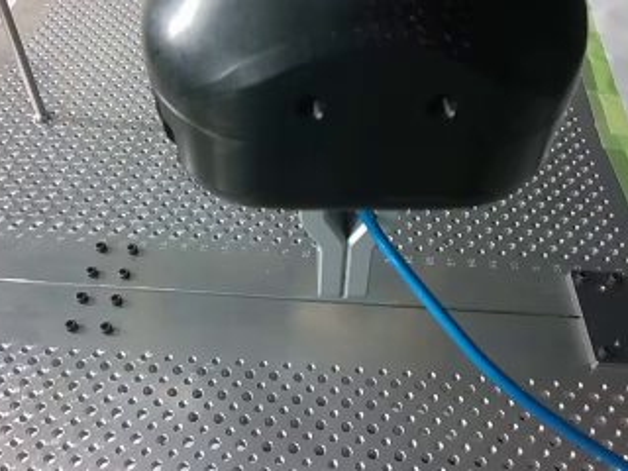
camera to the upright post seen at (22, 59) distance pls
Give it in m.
0.638 metres

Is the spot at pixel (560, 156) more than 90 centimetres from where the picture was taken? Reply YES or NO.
NO

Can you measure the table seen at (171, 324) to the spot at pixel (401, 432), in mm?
214 millimetres

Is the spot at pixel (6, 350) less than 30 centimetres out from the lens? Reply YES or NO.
NO

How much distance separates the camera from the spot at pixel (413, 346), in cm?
51.3 centimetres

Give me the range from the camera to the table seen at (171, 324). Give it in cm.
51.8 centimetres

